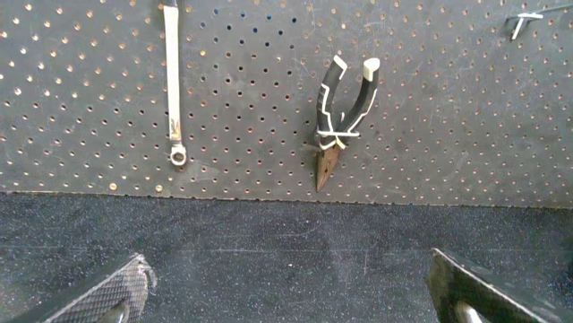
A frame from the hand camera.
The z-distance from the camera to the slim silver combination wrench near (173, 81) is 12.1 inches.
A straight line from the slim silver combination wrench near (173, 81) to the surface at (441, 244) would be 13.9 inches long.
The vector from the surface at (318, 210) to the surface at (253, 60) has a length of 7.7 inches.
